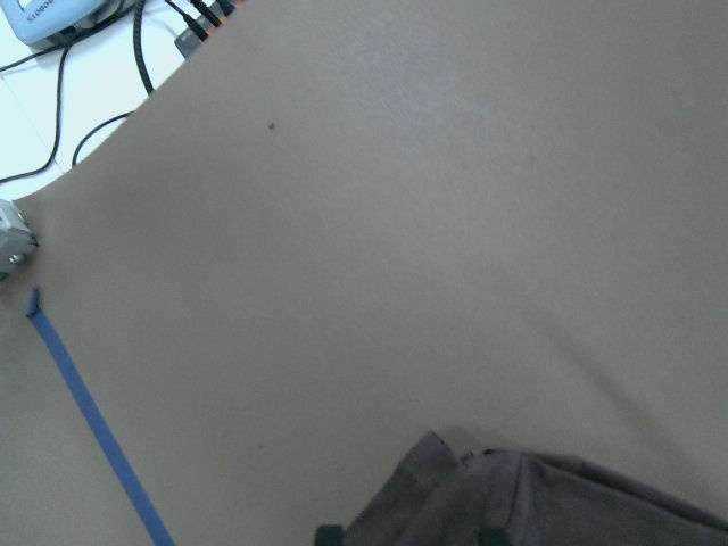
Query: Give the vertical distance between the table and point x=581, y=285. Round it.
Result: Approx. 0 inches
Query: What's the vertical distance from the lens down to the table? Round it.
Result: Approx. 10 inches
